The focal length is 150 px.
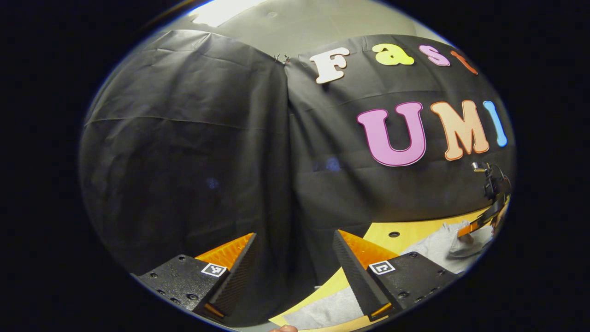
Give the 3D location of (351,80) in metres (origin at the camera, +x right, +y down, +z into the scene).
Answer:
(0.301, -0.535, 0.615)

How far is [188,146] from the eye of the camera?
339 millimetres

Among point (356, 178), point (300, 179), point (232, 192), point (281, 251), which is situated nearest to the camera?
point (232, 192)

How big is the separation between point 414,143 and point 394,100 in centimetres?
24.5

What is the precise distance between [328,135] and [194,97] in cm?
64.0

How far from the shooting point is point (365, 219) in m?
0.665

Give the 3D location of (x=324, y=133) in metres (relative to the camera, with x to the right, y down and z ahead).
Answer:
(0.153, -0.209, 0.743)

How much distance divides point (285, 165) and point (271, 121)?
24.5cm

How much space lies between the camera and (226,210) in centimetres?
41.1

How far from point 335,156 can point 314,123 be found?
23.7 cm

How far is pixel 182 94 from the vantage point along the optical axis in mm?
311

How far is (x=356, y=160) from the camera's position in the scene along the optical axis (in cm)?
66.7

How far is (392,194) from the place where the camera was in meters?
0.581

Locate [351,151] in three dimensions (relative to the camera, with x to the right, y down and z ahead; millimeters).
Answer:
(271, -95, 676)

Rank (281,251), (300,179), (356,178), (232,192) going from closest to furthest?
(232,192) < (281,251) < (356,178) < (300,179)

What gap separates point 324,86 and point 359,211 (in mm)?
795

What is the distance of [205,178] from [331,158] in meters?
0.583

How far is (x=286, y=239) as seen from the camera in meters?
0.597

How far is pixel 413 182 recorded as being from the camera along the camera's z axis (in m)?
0.512

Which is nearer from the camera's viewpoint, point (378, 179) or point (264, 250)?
point (264, 250)

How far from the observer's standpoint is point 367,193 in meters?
0.652
